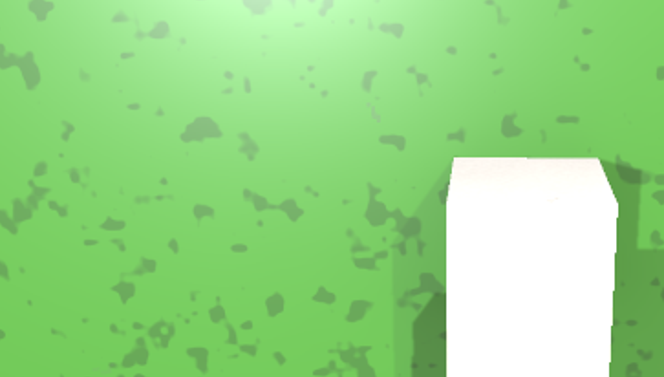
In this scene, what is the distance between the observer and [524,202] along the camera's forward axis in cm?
12.7

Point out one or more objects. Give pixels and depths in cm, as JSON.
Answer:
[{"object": "block", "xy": [529, 275], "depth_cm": 13.0}]

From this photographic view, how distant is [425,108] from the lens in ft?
0.494

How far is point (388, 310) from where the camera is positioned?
0.162 metres

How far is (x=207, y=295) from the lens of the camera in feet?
0.547

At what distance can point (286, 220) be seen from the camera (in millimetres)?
160

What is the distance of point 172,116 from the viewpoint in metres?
0.158
